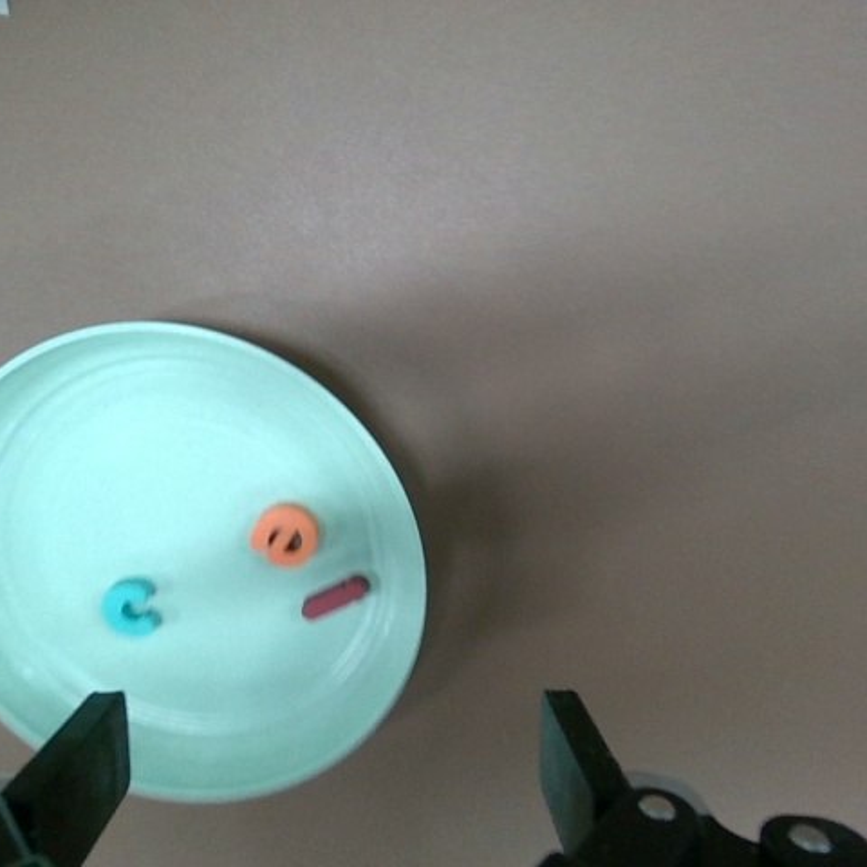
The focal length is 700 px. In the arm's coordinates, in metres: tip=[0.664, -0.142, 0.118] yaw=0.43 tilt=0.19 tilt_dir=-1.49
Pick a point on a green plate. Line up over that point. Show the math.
Green plate: pixel (69, 470)
Where the gripper would land: (373, 524)
Error right in the picture ≈ -0.122 m
Error up in the picture ≈ 0.021 m
Picture right, in the arm's axes = (cos(yaw), sin(yaw)) = (cos(0.43), sin(0.43)) = (0.909, 0.417)
Picture up, in the arm's axes = (-sin(yaw), cos(yaw)) = (-0.417, 0.909)
Move = error right × picture right + error up × picture up = -0.122 × (0.909, 0.417) + 0.021 × (-0.417, 0.909) = (-0.120, -0.032) m
Target = tip + move = (0.664, -0.142) + (-0.120, -0.032) = (0.544, -0.174) m
Length of the move = √((-0.120)² + (-0.032)²) = 0.124 m
Already lined up (within 0.02 m)? 0.124 ≥ 0.02, so no
